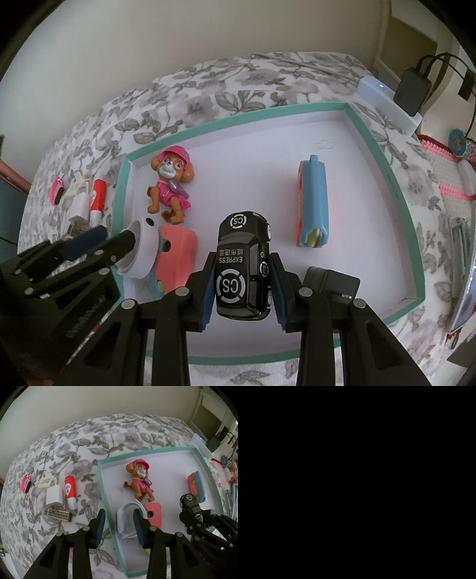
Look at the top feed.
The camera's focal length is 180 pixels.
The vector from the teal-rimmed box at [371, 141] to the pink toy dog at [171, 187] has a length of 21.2 cm.
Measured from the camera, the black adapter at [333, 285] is 9.2 cm away.
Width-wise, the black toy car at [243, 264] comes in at 3.1 cm.
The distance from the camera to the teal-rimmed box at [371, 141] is 14.9 cm.
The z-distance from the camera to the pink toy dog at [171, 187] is 16.4 cm.
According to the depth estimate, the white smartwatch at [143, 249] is 13.7 cm from the camera.
